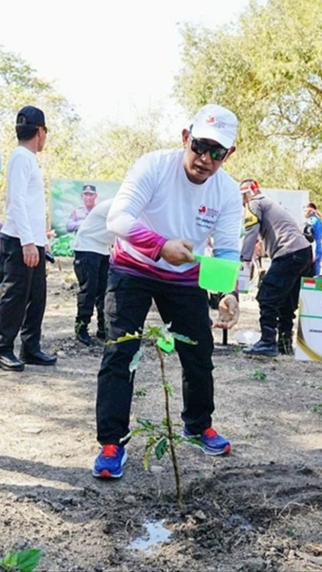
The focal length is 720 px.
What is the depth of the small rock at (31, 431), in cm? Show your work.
Opposite edges: (22, 429), (41, 431)
Actual size ≈ 10.4 cm
Size in pixels = sqrt((41 - 22)^2 + (431 - 429)^2) = 19 px
Depth = focal length * actual size / size in pixels = 720 * 10.4 / 19 = 394.1 cm
